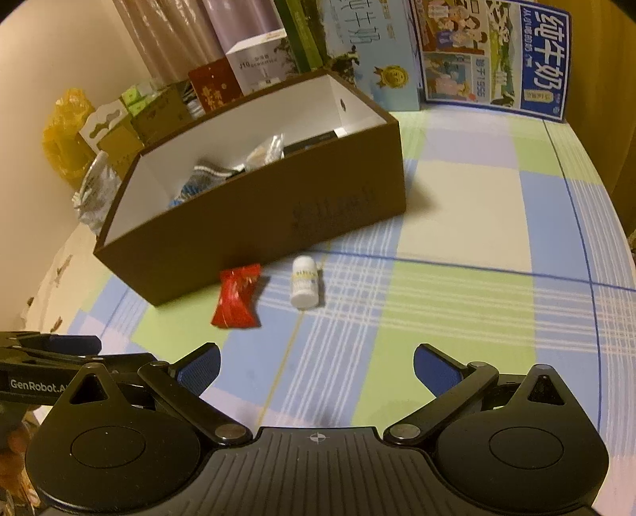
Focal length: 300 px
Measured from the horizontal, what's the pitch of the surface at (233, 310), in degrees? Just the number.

40

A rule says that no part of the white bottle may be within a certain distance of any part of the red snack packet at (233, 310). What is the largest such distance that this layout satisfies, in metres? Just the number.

0.039

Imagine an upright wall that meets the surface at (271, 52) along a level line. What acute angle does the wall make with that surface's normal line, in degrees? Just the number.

90

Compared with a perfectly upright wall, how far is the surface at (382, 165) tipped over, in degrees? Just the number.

0

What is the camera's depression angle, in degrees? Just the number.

50

